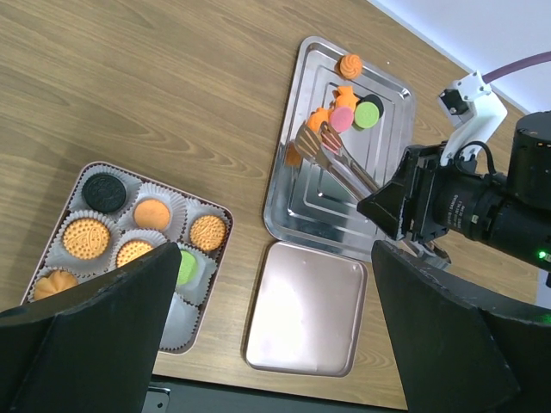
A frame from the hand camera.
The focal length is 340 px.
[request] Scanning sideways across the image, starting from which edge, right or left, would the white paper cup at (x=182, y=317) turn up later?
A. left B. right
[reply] B
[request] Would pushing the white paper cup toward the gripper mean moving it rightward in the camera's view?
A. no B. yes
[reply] B
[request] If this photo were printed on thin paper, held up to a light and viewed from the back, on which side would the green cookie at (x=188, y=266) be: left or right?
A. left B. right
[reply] B
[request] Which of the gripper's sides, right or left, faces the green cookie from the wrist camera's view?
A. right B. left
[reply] B
